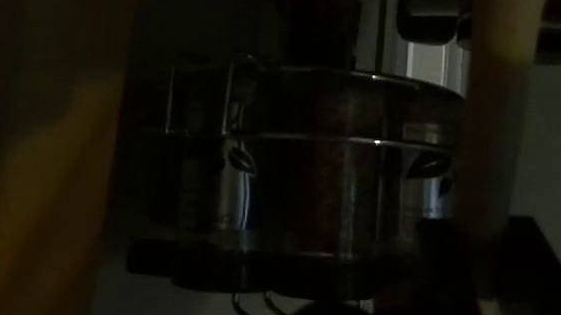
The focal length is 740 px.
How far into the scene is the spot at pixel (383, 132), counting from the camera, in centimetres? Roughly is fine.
It's 28 cm away.
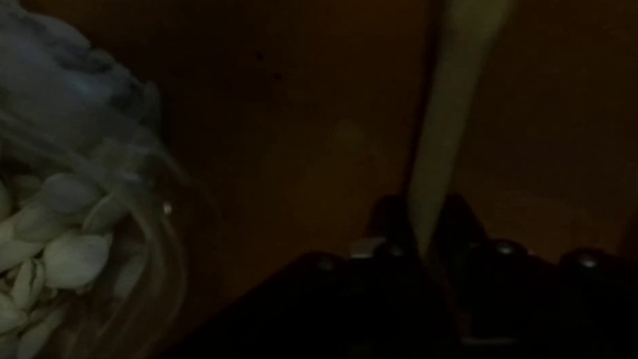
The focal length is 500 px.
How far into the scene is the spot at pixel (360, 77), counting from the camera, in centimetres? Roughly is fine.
It's 14 cm away.
